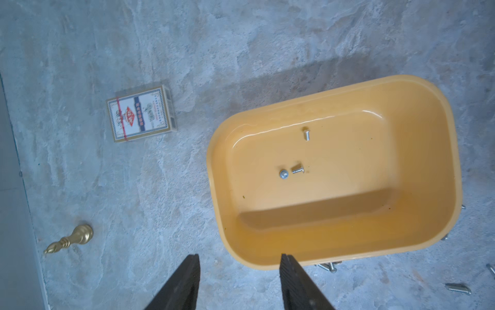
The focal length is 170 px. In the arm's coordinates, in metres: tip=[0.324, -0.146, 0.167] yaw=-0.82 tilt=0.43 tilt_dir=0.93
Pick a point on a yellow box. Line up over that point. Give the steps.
Yellow box: at (439, 128)
Spot straight below the gripper: (249, 195)
Error right in the image ≈ 0.186 m
Error up in the image ≈ 0.078 m
Image right, in the arm's axes = (cos(yaw), sin(yaw)) = (cos(-0.82), sin(-0.82)) = (0.682, -0.731)
Image up, in the arm's axes = (-sin(yaw), cos(yaw)) = (0.731, 0.682)
Move = error right * image right + error up * image up = 0.186 * (0.682, -0.731) + 0.078 * (0.731, 0.682) = (0.184, -0.083) m
Goal = tip + move = (0.324, -0.146) + (0.184, -0.083) = (0.508, -0.229) m
Distance to move = sqrt(0.184^2 + (-0.083)^2) = 0.202 m
Lined up to begin with (within 0.02 m)? 0.202 >= 0.02, so no
